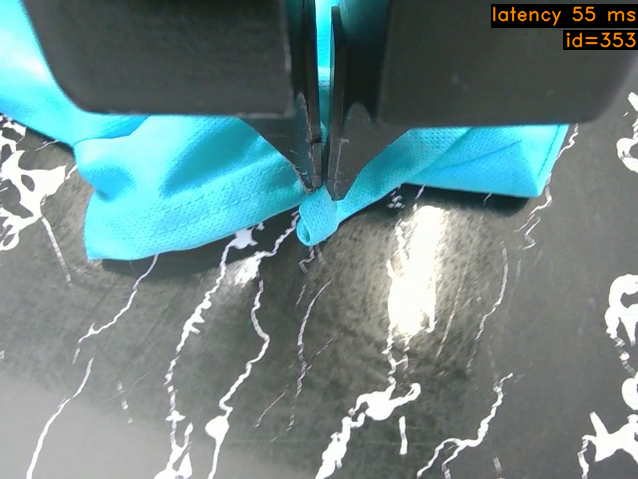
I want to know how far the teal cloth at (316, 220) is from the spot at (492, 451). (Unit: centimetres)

10cm

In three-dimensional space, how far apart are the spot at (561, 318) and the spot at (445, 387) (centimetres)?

5cm

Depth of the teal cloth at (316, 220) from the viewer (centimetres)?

14cm

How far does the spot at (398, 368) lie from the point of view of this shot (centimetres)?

14cm

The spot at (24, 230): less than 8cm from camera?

no

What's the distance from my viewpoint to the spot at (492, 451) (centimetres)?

13cm

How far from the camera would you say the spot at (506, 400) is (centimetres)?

14cm

